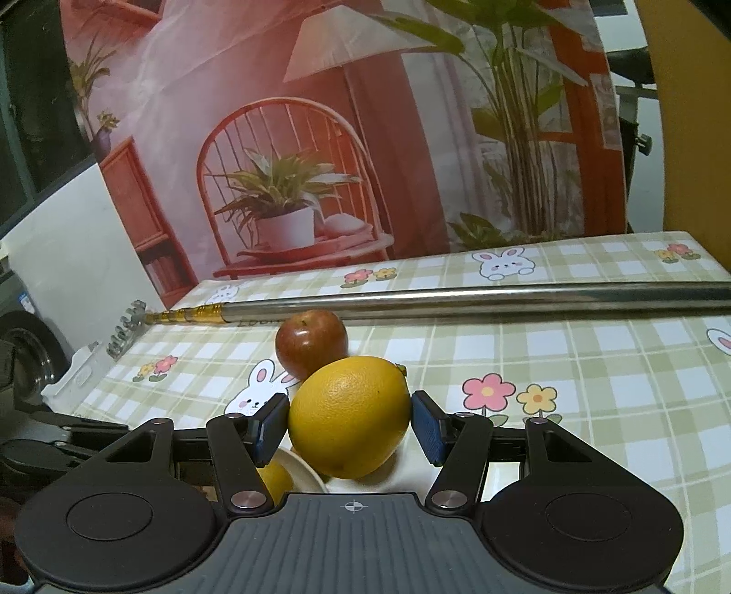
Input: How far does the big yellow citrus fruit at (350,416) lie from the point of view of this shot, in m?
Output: around 0.118 m
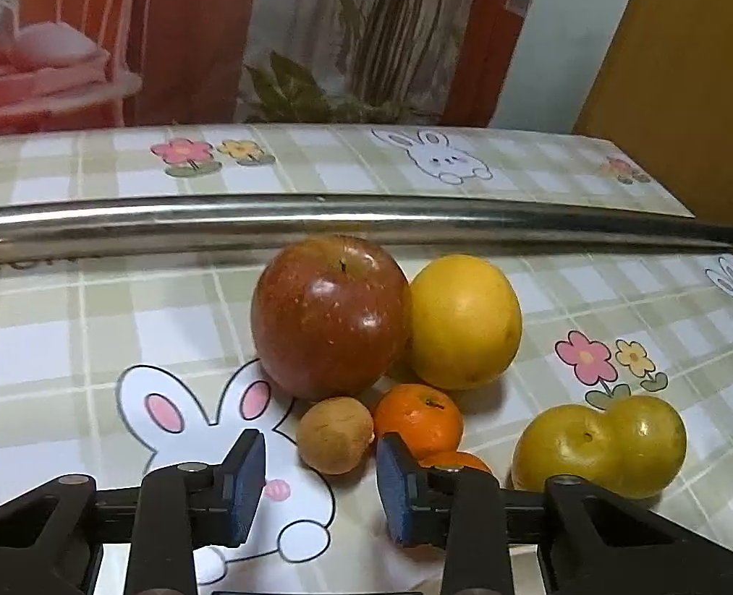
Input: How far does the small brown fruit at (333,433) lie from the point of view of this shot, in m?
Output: around 0.177 m
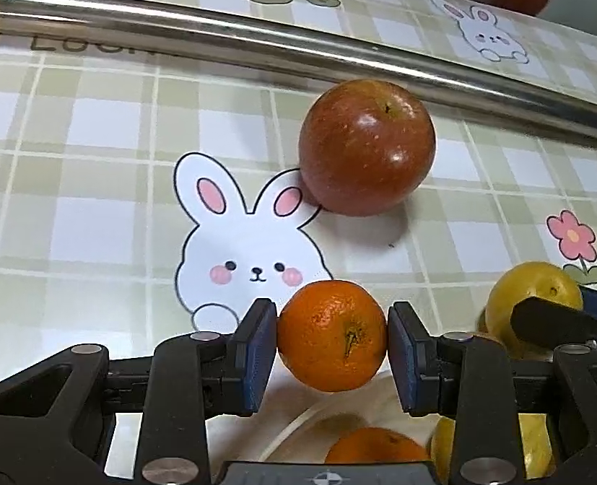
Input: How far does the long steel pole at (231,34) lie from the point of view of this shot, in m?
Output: around 0.267 m
